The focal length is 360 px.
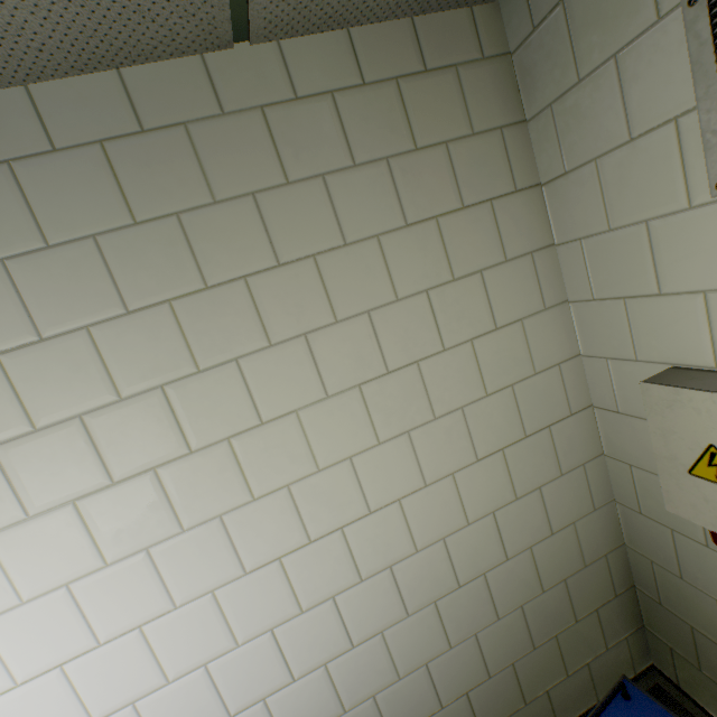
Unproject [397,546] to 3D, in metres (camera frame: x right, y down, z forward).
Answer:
(0.16, 0.76, 1.46)

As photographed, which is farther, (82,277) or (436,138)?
(436,138)

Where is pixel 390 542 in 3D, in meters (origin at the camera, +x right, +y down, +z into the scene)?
(0.13, 0.74, 1.45)

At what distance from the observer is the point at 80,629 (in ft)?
3.88

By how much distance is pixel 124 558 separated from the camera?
1.20 meters

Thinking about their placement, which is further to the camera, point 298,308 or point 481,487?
point 481,487

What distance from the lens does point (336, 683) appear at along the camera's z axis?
1.44 m

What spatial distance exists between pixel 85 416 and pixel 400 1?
66.9 inches

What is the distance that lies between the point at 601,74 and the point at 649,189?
15.5 inches

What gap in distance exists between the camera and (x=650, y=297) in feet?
4.05

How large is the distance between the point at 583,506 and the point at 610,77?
169cm

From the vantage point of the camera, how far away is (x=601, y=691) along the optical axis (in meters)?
1.82

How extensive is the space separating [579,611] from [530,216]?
186 cm

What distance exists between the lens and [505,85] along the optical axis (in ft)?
4.60

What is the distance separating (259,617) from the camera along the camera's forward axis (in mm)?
1335

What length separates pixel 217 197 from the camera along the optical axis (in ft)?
3.86

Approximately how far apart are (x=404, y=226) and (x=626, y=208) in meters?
0.74

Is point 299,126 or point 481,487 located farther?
point 481,487

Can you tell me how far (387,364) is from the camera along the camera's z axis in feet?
4.51

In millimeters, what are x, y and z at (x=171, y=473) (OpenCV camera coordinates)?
(-632, 389, 1214)

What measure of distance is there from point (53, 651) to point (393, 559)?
3.88ft
